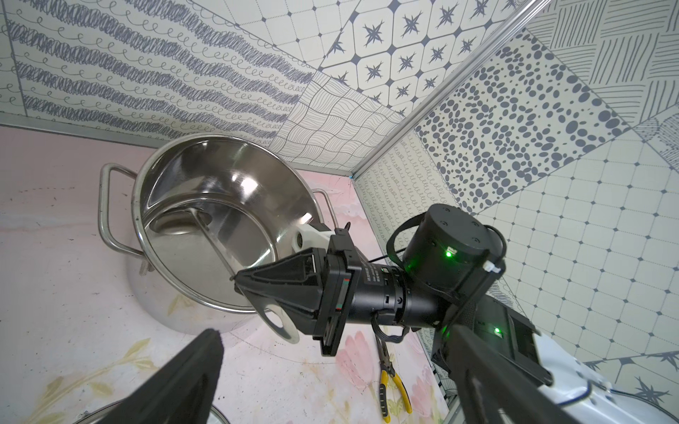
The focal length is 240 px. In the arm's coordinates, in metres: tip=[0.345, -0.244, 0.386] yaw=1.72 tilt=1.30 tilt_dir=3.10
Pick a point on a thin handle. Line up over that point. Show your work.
Thin handle: at (111, 166)
Going straight down, the gripper lands at: (170, 418)
Error right in the image ≈ -0.165 m
Error up in the image ≈ 0.174 m
Image right, in the arm's axes = (cos(yaw), sin(yaw)) = (cos(1.72), sin(1.72)) = (-0.149, 0.989)
Image up, in the arm's axes = (-sin(yaw), cos(yaw)) = (-0.989, -0.149)
Move = error right × image right + error up × image up = -0.165 × (-0.149, 0.989) + 0.174 × (-0.989, -0.149) = (-0.148, -0.189) m
New position = tip + move = (0.345, -0.244) + (-0.148, -0.189) = (0.197, -0.433) m
Distance to move = √((-0.148)² + (-0.189)²) = 0.240 m
Lined up to begin with (within 0.02 m)? 0.240 ≥ 0.02, so no
